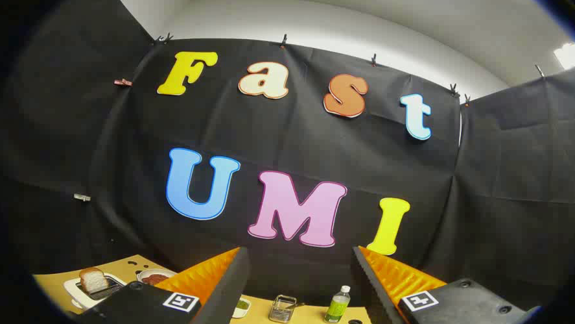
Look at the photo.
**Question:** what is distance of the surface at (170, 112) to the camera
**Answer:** The camera is 0.901 m from the surface at (170, 112).

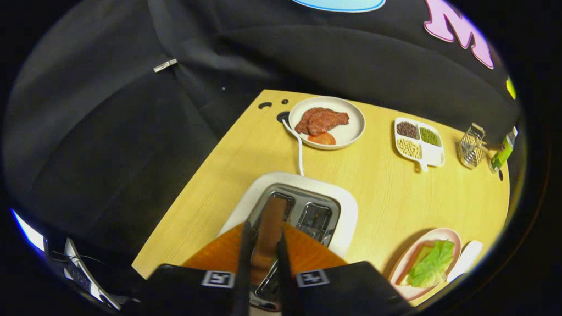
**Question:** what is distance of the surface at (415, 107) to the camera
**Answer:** The camera is 0.463 m from the surface at (415, 107).

